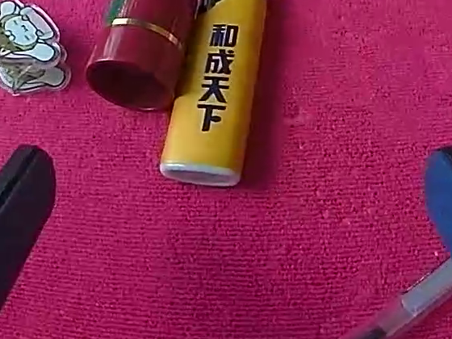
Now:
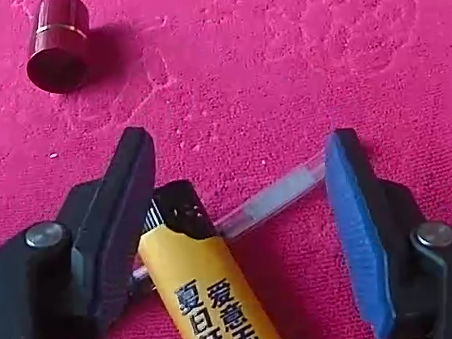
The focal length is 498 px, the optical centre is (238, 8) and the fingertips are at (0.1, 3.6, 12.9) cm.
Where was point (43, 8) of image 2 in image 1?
out of view
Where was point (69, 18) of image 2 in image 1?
[162, 14]
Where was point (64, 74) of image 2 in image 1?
[143, 87]
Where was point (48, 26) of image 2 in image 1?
[130, 20]
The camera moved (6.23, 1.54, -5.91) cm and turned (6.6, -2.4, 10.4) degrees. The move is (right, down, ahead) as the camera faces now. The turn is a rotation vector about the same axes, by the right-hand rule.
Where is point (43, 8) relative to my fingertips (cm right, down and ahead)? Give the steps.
Match in image 1: out of view, so can't triangulate
Depth by eye ≈ 22.4 cm
Right of the camera ≈ -9.3 cm
Down from the camera ≈ 0.0 cm
From the fingertips = (right, down, depth) − fingertips = (-9.3, 0.0, 22.4) − (0.1, 3.6, 12.9) = (-9.4, -3.6, 9.5) cm
Would closing now pinch that exact spot? no
